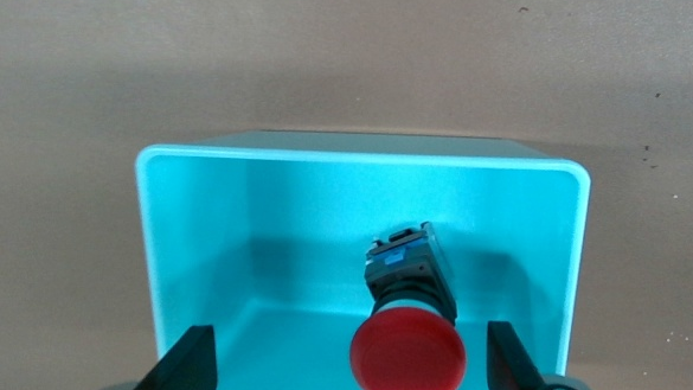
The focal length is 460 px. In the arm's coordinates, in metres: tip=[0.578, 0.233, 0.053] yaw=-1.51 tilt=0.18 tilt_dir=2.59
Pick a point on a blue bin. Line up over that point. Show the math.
Blue bin: at (262, 221)
Spot straight below the gripper: (354, 334)
Error right in the picture ≈ -0.054 m
Error up in the picture ≈ 0.018 m
Picture right, in the arm's axes = (cos(yaw), sin(yaw)) = (cos(-1.51), sin(-1.51)) = (0.061, -0.998)
Picture up, in the arm's axes = (-sin(yaw), cos(yaw)) = (0.998, 0.061)
Move = error right · picture right + error up · picture up = -0.054 · (0.061, -0.998) + 0.018 · (0.998, 0.061) = (0.015, 0.055) m
New position = tip + move = (0.578, 0.233) + (0.015, 0.055) = (0.593, 0.288) m
Length of the move = √(0.015² + 0.055²) = 0.057 m
Lined up already (within 0.02 m)? 0.057 ≥ 0.02, so no
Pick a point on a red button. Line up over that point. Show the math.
Red button: at (406, 350)
Spot straight below the gripper: (354, 334)
Error right in the picture ≈ 0.020 m
Error up in the picture ≈ 0.007 m (measured in the arm's xy plane; from this camera angle, the point appears below the landing spot)
Picture right, in the arm's axes = (cos(yaw), sin(yaw)) = (cos(-1.51), sin(-1.51)) = (0.061, -0.998)
Picture up, in the arm's axes = (-sin(yaw), cos(yaw)) = (0.998, 0.061)
Move = error right · picture right + error up · picture up = 0.020 · (0.061, -0.998) + 0.007 · (0.998, 0.061) = (0.008, -0.020) m
New position = tip + move = (0.578, 0.233) + (0.008, -0.020) = (0.586, 0.213) m
Length of the move = √(0.008² + (-0.020)²) = 0.022 m
Lined up already (within 0.02 m)? 0.022 ≥ 0.02, so no
